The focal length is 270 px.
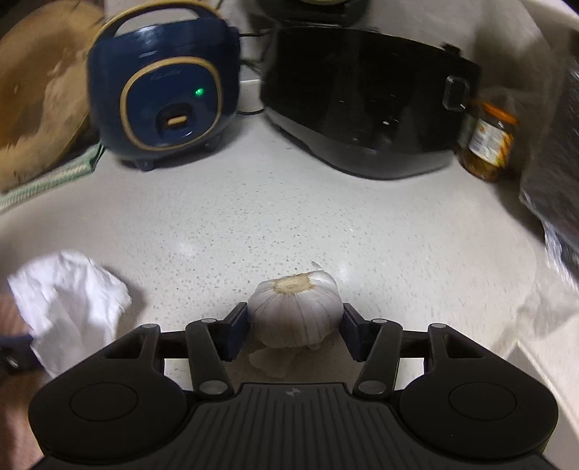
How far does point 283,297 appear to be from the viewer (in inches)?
4.90

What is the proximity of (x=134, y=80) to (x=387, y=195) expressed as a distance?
31.0cm

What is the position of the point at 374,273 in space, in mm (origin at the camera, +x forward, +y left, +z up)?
(212, -66, -26)

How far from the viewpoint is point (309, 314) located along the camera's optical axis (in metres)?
0.121

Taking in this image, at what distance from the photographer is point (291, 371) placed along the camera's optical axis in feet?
0.501

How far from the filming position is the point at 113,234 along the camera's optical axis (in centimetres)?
23.2

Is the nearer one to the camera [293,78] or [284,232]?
[284,232]

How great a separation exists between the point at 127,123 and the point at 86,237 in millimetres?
133

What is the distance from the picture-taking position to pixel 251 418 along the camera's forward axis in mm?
43

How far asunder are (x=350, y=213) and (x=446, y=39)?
18.10 inches

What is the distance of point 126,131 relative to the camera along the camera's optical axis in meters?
0.247

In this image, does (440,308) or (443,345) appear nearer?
(443,345)

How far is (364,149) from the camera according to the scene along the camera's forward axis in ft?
0.915

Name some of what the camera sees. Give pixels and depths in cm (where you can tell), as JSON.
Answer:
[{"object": "jar", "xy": [488, 144], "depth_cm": 31.1}, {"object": "blue rice cooker", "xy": [163, 94], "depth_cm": 23.8}, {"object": "black cooker", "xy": [362, 97], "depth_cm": 24.7}, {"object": "garlic bulb", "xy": [297, 310], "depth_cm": 12.2}, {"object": "wooden board", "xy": [32, 101]}]

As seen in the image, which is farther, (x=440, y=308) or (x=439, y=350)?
(x=440, y=308)

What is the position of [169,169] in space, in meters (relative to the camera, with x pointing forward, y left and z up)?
(0.325, 0.166, 0.096)

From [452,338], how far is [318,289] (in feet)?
0.222

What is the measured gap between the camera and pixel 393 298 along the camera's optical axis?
194mm
